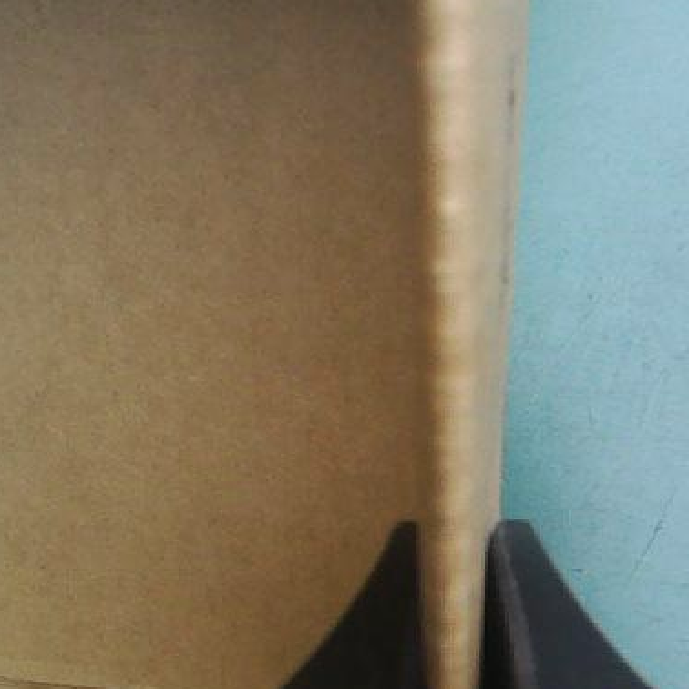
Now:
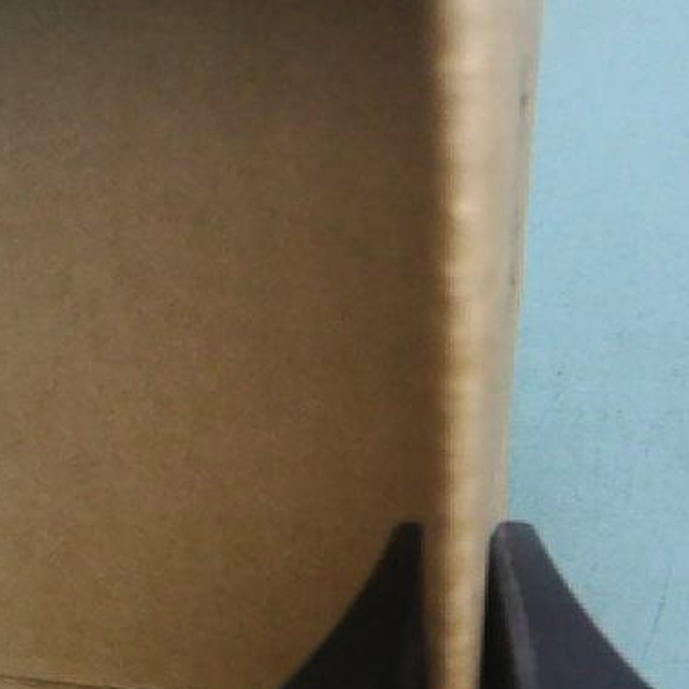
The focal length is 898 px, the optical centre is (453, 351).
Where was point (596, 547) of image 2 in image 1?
[601, 467]
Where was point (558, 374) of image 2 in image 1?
[587, 297]
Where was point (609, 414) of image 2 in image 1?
[633, 341]
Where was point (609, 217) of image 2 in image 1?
[662, 145]
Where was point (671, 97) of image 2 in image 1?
out of view
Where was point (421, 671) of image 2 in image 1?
on the gripper
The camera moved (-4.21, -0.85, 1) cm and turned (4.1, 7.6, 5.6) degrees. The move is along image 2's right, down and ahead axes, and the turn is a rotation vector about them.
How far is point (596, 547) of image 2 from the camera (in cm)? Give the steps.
Same point in image 1: (601, 467)
Lens distortion: small
With the camera's turn undone = (601, 467) rotated by (-4.1, -7.6, -5.6) degrees = (495, 522)
Disparity in x = 495 - 596 = -101 px
Pixels from centre = 495 - 453 = 42 px
Depth = (focal length * move right - pixels from centre * move ahead) / disparity = (898 * (-4.21) - 42 * 1) / (-101) = (-3780.58 - 42) / (-101) = -3822.58 / (-101) = 37.8 cm
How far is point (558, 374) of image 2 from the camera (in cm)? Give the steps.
Same point in image 1: (587, 297)
Lens distortion: small
With the camera's turn undone = (587, 297) rotated by (-4.1, -7.6, -5.6) degrees = (464, 355)
Disparity in x = 464 - 558 = -94 px
Pixels from centre = 464 - 453 = 11 px
Depth = (focal length * move right - pixels from centre * move ahead) / disparity = (898 * (-4.21) - 11 * 1) / (-94) = (-3780.58 - 11) / (-94) = -3791.58 / (-94) = 40.3 cm
